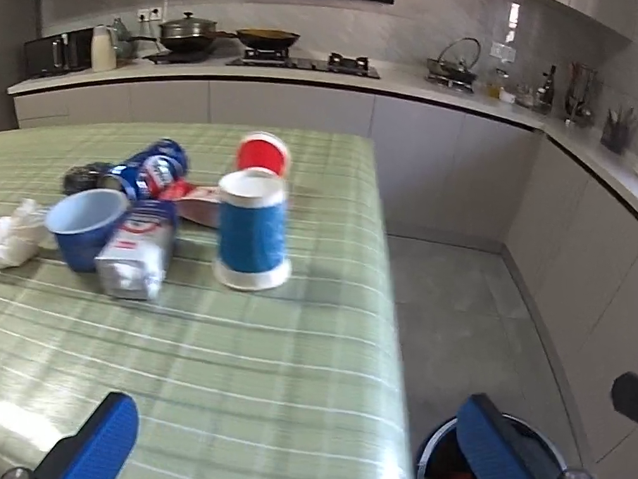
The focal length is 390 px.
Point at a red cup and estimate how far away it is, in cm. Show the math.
Pixel: (264, 154)
Opposite edges: (238, 149), (290, 158)
Size in pixels = √((290 - 238)² + (158 - 149)²) = 53 px
Actual size ≈ 6.4 cm
Depth = focal length × actual size / size in pixels = 390 × 6.4 / 53 = 47.1 cm
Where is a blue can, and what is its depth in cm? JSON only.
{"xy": [153, 168], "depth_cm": 40.5}
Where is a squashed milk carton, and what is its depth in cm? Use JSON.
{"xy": [137, 257], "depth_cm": 29.2}
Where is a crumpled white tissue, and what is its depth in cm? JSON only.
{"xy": [14, 235], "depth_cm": 32.9}
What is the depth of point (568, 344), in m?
1.251
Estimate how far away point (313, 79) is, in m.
1.545
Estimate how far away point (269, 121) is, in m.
1.688
